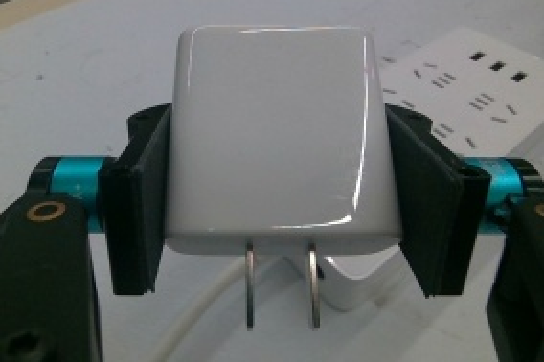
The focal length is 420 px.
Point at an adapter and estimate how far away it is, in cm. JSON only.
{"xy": [280, 184], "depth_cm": 8.9}
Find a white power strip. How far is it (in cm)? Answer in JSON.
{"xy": [493, 94], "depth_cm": 24.8}
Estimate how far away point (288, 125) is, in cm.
9.4
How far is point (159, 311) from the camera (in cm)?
18.9
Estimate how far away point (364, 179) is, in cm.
8.9
